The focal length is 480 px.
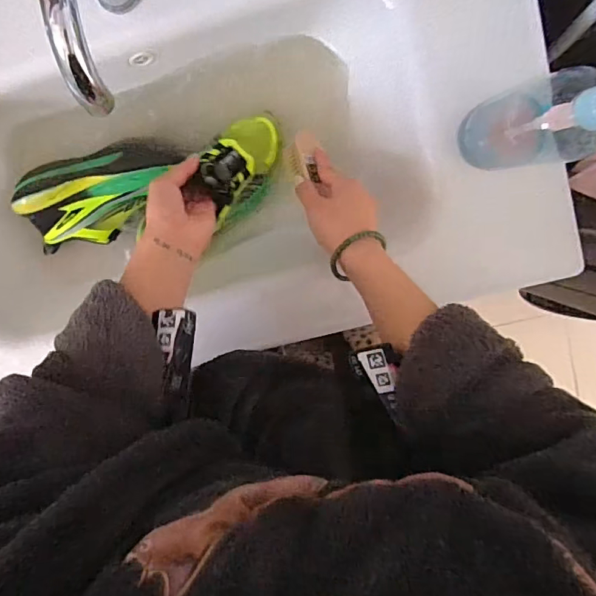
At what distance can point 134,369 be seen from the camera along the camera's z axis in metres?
0.34

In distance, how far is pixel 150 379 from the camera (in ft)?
1.16

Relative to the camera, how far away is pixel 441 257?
0.60 meters

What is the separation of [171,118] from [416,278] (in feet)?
1.17

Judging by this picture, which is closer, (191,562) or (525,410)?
(191,562)

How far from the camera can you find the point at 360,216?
0.50 meters

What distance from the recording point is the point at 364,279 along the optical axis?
0.46 meters

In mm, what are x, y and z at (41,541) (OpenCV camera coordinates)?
(-128, 121, 229)

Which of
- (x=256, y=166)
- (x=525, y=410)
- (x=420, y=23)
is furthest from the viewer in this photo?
(x=256, y=166)

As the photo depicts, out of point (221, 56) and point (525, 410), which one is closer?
point (525, 410)

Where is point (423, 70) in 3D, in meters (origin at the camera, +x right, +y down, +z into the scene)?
(0.123, -0.235, 0.517)

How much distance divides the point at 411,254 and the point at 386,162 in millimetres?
113

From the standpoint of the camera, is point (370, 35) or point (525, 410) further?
point (370, 35)

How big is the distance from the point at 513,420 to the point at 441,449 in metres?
0.05

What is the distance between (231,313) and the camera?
594 millimetres

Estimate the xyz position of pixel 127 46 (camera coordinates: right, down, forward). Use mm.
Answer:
(-186, -275, 486)

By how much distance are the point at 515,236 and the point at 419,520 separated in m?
0.36

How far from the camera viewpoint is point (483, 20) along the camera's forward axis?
51.0 centimetres

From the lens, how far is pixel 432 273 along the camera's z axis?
608 mm

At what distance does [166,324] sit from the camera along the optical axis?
0.38m

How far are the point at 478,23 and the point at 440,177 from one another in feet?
0.50

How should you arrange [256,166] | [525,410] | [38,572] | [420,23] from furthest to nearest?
[256,166] > [420,23] > [525,410] > [38,572]

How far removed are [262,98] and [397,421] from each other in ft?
1.33
